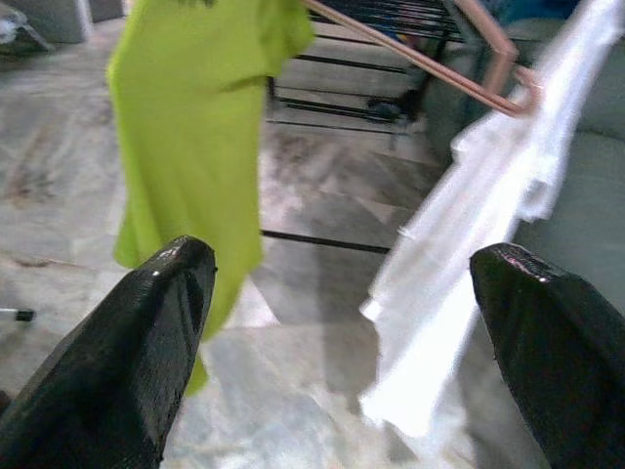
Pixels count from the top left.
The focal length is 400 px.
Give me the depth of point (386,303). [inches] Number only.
22.5

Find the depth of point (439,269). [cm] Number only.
48.5

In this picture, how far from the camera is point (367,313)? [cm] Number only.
59.7

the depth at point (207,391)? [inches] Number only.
29.7

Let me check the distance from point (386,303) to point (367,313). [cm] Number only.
3.9

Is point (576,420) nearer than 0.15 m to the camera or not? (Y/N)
Y

